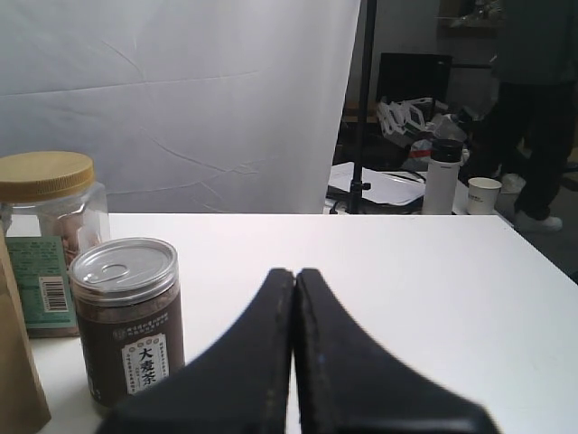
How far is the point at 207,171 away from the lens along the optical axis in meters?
1.067

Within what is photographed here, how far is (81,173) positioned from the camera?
0.410 m

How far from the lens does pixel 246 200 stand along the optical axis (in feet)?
3.628

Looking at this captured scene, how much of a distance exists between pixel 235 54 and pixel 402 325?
28.21 inches

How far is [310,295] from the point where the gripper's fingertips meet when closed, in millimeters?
24

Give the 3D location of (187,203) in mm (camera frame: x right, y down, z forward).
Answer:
(-246, 11, 1088)

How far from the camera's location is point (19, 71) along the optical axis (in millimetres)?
933

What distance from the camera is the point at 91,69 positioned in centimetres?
95.2

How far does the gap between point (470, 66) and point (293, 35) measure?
9.677 ft

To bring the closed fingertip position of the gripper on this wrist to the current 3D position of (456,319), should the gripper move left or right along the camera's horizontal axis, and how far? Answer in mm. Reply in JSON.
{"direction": "right", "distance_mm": 179}

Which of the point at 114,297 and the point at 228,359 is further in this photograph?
the point at 114,297

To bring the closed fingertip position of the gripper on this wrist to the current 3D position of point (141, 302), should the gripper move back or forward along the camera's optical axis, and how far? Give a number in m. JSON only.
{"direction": "forward", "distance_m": 0.191}

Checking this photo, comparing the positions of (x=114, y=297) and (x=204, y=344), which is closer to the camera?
(x=114, y=297)

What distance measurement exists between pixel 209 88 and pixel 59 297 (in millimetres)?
673

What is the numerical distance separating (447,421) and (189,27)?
99.9 centimetres

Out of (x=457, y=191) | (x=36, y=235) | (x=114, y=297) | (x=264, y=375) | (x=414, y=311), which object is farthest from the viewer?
(x=457, y=191)

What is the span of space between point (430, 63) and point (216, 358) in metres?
3.665

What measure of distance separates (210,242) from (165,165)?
0.487 meters

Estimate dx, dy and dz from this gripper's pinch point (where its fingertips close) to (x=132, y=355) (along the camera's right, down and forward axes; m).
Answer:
(-0.113, 0.079, 0.202)

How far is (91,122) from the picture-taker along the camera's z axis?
0.991m

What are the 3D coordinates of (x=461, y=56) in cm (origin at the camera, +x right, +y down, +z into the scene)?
(134.3, -110.8, 348.7)

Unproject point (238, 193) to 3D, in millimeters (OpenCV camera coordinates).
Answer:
(-122, -13, 1097)

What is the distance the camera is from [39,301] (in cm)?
41.5

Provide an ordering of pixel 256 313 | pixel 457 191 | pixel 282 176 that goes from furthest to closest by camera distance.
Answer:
pixel 457 191, pixel 282 176, pixel 256 313

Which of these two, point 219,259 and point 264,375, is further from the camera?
point 219,259

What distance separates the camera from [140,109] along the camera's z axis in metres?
0.997

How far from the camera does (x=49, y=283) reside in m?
0.409
